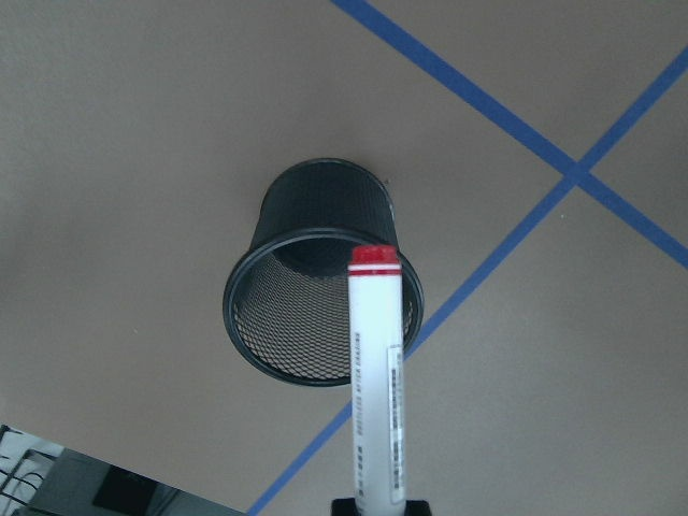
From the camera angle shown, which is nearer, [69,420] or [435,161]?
[435,161]

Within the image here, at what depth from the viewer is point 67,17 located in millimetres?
255

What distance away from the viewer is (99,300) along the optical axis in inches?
13.53

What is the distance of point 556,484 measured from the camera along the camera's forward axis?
45.3cm

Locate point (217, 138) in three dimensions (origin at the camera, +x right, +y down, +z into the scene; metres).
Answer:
(-0.073, -0.071, 0.288)

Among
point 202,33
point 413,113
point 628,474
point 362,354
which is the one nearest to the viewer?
point 362,354

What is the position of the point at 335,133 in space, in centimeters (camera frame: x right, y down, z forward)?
(-0.5, -7.3, 28.8)

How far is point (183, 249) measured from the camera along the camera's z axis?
1.068ft

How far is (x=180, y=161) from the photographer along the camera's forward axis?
0.295m

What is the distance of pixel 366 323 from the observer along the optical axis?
129mm

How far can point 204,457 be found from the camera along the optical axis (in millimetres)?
426

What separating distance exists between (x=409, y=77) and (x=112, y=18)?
0.158 m

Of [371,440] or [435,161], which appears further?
[435,161]

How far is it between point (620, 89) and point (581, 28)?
0.043 metres

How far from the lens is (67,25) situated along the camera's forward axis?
25.8cm

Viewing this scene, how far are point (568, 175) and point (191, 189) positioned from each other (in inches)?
9.01

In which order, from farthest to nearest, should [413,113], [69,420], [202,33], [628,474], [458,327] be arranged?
[628,474] → [69,420] → [458,327] → [413,113] → [202,33]

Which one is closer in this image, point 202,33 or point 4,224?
point 202,33

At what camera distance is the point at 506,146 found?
0.294 metres

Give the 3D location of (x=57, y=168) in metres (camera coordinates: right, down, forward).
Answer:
(-0.170, -0.055, 0.296)

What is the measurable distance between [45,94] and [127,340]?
0.174 metres

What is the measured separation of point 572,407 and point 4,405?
1.487ft
